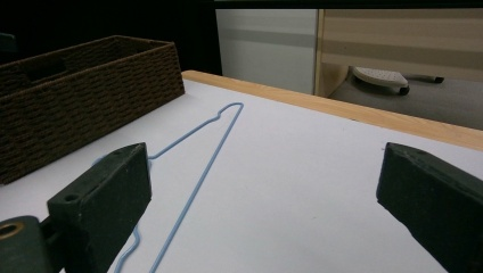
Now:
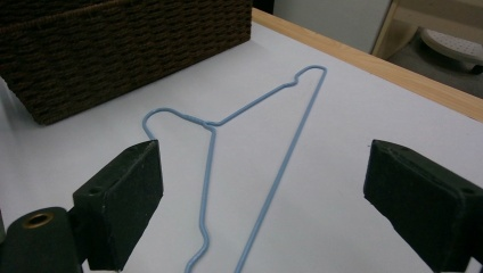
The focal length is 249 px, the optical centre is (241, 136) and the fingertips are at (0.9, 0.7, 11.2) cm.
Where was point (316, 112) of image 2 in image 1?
[232, 135]
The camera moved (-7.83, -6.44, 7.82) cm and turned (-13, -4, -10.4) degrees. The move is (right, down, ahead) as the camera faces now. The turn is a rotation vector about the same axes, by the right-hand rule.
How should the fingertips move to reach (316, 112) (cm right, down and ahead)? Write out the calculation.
Match in image 1: (232, 135)
Lens distortion: small
Without the rotation = (232, 135) rotated by (13, 4, 10.4) degrees = (255, 78)
Shift in x = 255 - 316 = -61 px
Pixels from centre = 255 - 241 = 14 px
Depth = (focal length * move right - pixels from centre * move ahead) / shift = (249 * (-7.83) - 14 * 7.82) / (-61) = (-1949.67 - 109.48) / (-61) = -2059.15 / (-61) = 33.8 cm
Right of the camera = (x - centre x) * depth / focal length = (316 - 241) * 33.8 / 249 = 10.2 cm
Down from the camera = (y - centre y) * depth / focal length = (112 - 136) * 33.8 / 249 = -3.3 cm
Offset = (right, down, depth) - fingertips = (10.2, -3.3, 33.8) - (0.9, 0.7, 11.2) = (9.3, -4.0, 22.6) cm
If I closed now, would that point be between the fingertips? no
